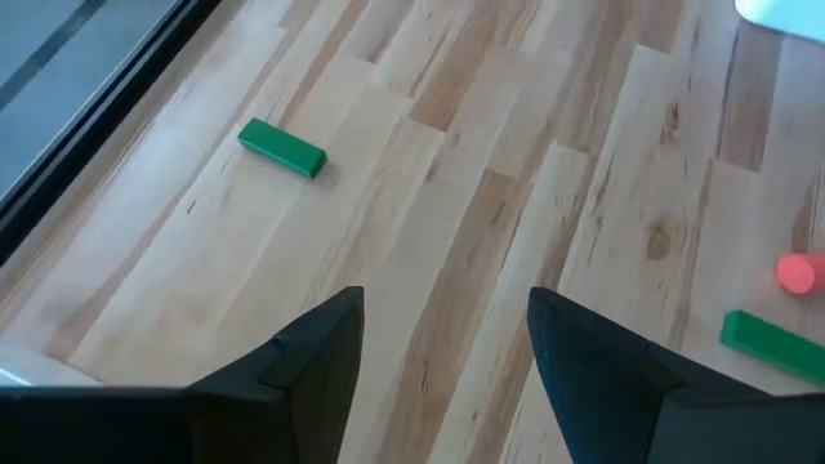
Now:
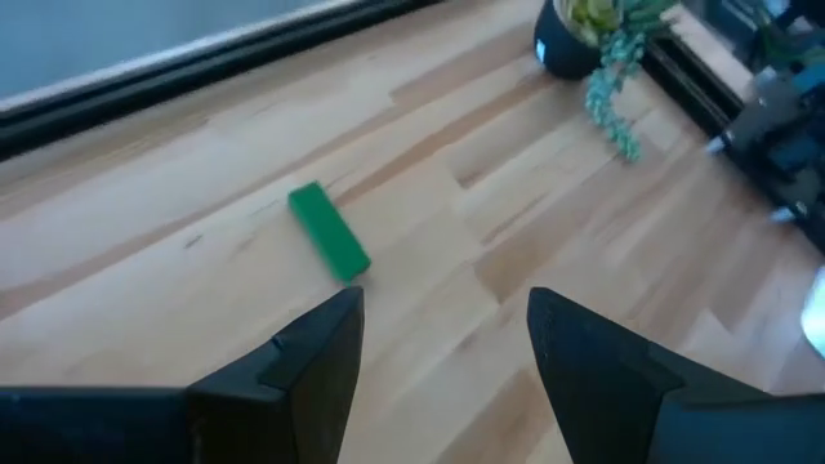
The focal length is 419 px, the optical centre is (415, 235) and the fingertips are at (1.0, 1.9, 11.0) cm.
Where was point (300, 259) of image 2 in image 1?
[274, 180]
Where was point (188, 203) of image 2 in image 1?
[173, 183]
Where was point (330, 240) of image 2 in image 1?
[286, 152]
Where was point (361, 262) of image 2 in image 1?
[316, 154]
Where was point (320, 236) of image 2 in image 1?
[280, 155]
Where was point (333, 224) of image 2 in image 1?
[283, 140]
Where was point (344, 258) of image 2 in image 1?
[303, 159]
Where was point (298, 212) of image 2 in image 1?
[254, 147]
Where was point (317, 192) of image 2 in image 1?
[259, 124]
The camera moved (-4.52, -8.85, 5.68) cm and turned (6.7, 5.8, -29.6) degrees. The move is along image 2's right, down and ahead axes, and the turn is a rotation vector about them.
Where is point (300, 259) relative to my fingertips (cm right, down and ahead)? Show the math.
In image 1: (274, 180)
Lens distortion: small
Without the rotation = (274, 180) rotated by (-6.7, -5.8, 29.6) degrees = (265, 152)
Parallax in y = 152 - 259 = -107 px
Pixels from centre = 152 - 235 = -83 px
Depth = (focal length × move down - pixels from centre × move ahead) / parallax = (419 × (-8.85) - (-83) × 5.68) / (-107) = (-3708.15 - (-471.44)) / (-107) = -3236.71 / (-107) = 30.2 cm
Right of the camera = (x - centre x) × depth / focal length = (300 - 415) × 30.2 / 419 = -8.3 cm
Down from the camera = (y - centre y) × depth / focal length = (259 - 235) × 30.2 / 419 = 1.7 cm
From the fingertips = (right, down, depth) - fingertips = (-8.3, 1.7, 30.2) - (1.0, 1.9, 11.0) = (-9.3, -0.2, 19.2) cm
Would the fingertips close on that exact spot? no
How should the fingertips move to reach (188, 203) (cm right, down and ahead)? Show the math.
In image 1: (173, 183)
Lens distortion: small
Without the rotation = (173, 183) rotated by (-6.7, -5.8, 29.6) degrees = (170, 101)
Parallax in y = 101 - 203 = -102 px
Pixels from centre = 101 - 235 = -134 px
Depth = (focal length × move down - pixels from centre × move ahead) / parallax = (419 × (-8.85) - (-134) × 5.68) / (-102) = (-3708.15 - (-761.12)) / (-102) = -2947.03 / (-102) = 28.9 cm
Right of the camera ≈ -15.8 cm
Down from the camera ≈ -2.3 cm
From the fingertips = (right, down, depth) - fingertips = (-15.8, -2.3, 28.9) - (1.0, 1.9, 11.0) = (-16.8, -4.2, 17.9) cm
Would the fingertips close on that exact spot? no
